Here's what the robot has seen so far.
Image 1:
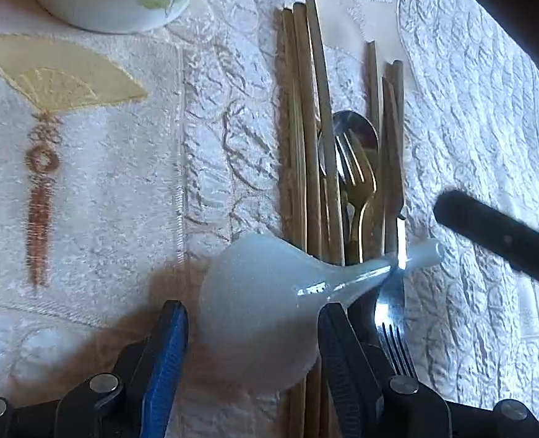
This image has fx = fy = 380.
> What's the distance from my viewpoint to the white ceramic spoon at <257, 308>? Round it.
about 5 in
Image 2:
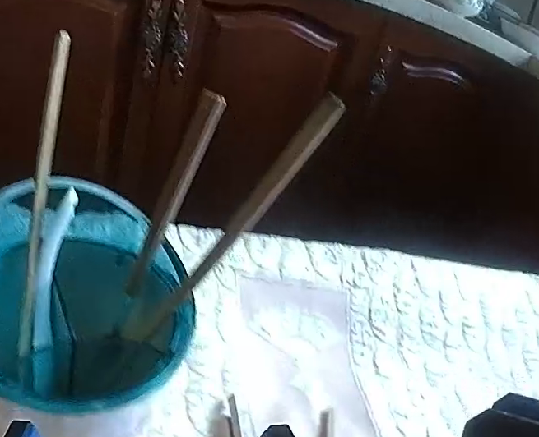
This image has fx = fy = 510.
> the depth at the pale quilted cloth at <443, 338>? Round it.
about 18 in
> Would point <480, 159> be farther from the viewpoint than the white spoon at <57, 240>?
yes
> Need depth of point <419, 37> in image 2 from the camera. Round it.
about 38 in
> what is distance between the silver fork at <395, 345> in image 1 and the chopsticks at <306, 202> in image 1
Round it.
about 3 in
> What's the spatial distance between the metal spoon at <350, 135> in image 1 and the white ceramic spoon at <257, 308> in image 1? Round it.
about 4 in
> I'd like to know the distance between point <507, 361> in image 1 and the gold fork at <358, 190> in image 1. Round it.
about 7 in
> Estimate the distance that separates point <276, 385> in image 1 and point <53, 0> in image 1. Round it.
about 7 in
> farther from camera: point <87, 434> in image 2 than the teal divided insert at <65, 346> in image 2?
no
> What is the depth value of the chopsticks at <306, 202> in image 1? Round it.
about 7 in
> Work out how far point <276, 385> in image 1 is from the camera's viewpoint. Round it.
about 5 in
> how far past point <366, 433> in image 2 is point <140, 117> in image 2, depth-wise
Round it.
about 22 in
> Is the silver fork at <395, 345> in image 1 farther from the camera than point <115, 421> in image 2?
no
